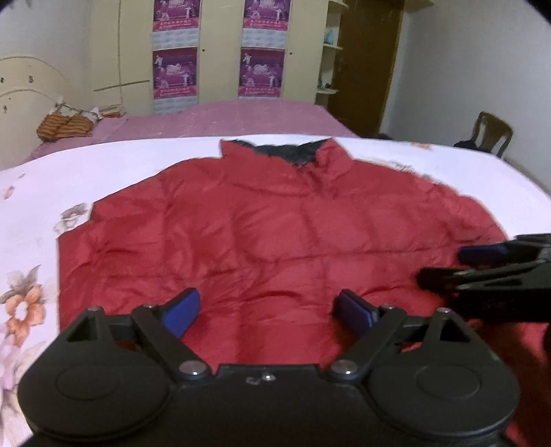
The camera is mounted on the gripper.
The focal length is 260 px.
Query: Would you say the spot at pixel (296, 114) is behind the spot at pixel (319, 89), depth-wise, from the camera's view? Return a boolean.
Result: false
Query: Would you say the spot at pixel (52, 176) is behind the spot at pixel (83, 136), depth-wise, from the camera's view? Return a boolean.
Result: false
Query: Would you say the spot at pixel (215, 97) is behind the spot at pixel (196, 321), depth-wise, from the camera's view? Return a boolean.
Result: true
